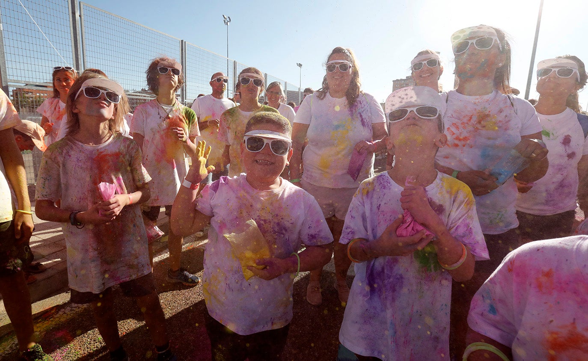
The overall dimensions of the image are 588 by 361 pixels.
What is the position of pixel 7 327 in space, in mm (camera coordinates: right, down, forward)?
(-2471, 1275, 2580)

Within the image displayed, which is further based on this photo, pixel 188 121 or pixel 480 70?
pixel 188 121

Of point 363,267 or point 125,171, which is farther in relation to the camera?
point 125,171

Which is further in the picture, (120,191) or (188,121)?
(188,121)

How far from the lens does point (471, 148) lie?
83.7 inches

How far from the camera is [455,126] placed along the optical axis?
2.16m

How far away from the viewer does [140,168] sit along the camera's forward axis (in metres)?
2.27

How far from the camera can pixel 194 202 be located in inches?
64.9

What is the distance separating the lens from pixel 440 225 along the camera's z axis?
52.7 inches

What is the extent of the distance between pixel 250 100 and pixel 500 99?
2.67 metres

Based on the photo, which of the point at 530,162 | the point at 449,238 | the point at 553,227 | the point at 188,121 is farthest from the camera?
the point at 188,121

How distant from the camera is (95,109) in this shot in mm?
2039

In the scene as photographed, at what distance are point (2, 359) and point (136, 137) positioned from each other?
6.83 feet

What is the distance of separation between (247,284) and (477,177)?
1635 millimetres

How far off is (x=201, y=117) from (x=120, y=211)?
3.47 meters

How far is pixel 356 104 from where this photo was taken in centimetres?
290

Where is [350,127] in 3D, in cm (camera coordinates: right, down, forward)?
(54, -51, 284)

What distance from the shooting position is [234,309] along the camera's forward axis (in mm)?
1575

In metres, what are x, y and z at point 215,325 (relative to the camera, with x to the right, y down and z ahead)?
(-0.44, 0.80, 1.65)

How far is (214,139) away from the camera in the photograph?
4977mm

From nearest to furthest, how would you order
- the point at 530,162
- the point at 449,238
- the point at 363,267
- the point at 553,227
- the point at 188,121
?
the point at 449,238, the point at 363,267, the point at 530,162, the point at 553,227, the point at 188,121

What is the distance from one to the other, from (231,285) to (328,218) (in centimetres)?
160

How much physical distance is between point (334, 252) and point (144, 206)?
1978mm
